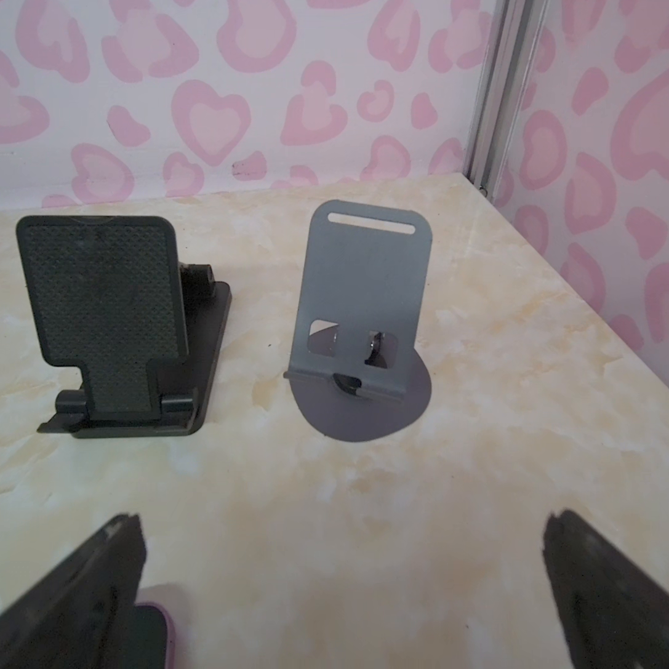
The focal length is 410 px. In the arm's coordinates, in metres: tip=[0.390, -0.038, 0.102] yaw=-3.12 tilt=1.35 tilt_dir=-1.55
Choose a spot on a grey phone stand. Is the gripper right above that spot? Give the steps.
Grey phone stand: pixel (359, 375)
Spot straight below the gripper: (336, 656)
Offset right in the picture ≈ 0.011 m
Offset up in the picture ≈ 0.092 m
Picture right, in the arm's axes = (cos(yaw), sin(yaw)) = (cos(-3.12), sin(-3.12)) = (-1.000, -0.022)
Picture up, in the arm's axes = (-sin(yaw), cos(yaw)) = (0.022, -1.000)
Move = offset right × picture right + offset up × picture up = 0.011 × (-1.000, -0.022) + 0.092 × (0.022, -1.000) = (-0.009, -0.092) m
New position = tip + move = (0.390, -0.038) + (-0.009, -0.092) = (0.381, -0.130) m
Length of the move = √((-0.009)² + (-0.092)²) = 0.092 m
Lined up (within 0.02 m)? 0.092 ≥ 0.02, so no
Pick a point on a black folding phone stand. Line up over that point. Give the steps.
Black folding phone stand: pixel (129, 311)
Spot straight below the gripper: (336, 656)
Offset right in the picture ≈ -0.097 m
Offset up in the picture ≈ 0.108 m
Picture right, in the arm's axes = (cos(yaw), sin(yaw)) = (cos(-3.12), sin(-3.12)) = (-1.000, -0.022)
Picture up, in the arm's axes = (-sin(yaw), cos(yaw)) = (0.022, -1.000)
Move = offset right × picture right + offset up × picture up = -0.097 × (-1.000, -0.022) + 0.108 × (0.022, -1.000) = (0.099, -0.106) m
New position = tip + move = (0.390, -0.038) + (0.099, -0.106) = (0.489, -0.144) m
Length of the move = √(0.099² + (-0.106)²) = 0.145 m
Lined up to begin with (within 0.02 m)? 0.145 ≥ 0.02, so no
